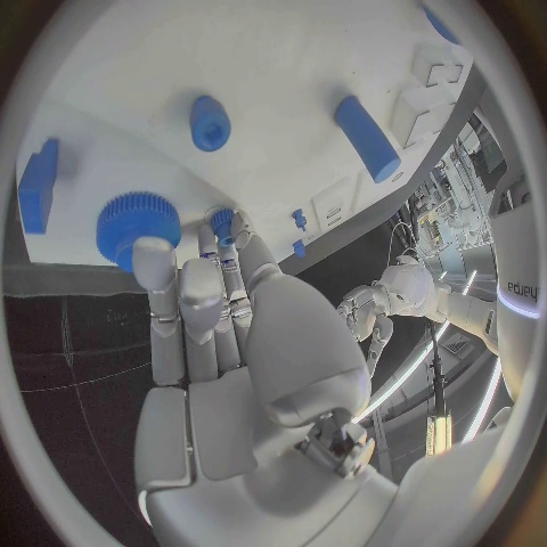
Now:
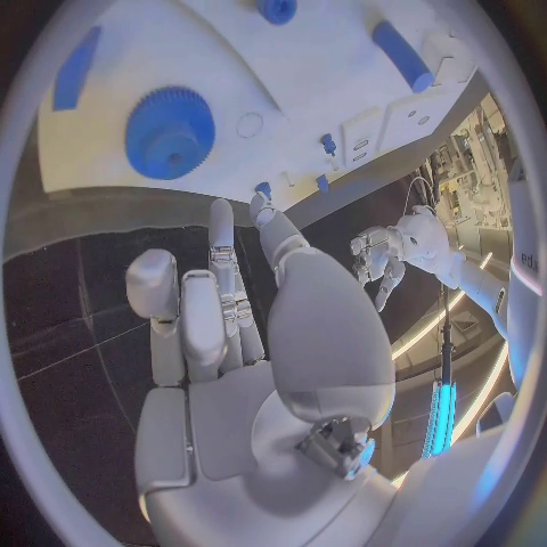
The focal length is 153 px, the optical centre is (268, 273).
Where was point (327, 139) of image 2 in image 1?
[298, 214]
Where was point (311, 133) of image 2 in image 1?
[281, 211]
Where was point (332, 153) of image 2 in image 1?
[303, 228]
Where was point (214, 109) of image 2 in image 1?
[178, 208]
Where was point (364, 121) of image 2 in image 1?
[334, 192]
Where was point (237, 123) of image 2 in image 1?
[203, 216]
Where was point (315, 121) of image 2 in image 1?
[283, 202]
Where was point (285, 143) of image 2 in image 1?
[255, 224]
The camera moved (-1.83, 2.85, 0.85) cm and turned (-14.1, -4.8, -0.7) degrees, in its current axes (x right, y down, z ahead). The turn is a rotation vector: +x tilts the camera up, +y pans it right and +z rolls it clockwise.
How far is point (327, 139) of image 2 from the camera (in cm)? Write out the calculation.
Match in image 1: (298, 214)
Lens distortion: too large to triangulate
Depth ≈ 14.4 cm
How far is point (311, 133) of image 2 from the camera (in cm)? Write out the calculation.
Match in image 1: (281, 211)
Lens distortion: too large to triangulate
Depth ≈ 13.5 cm
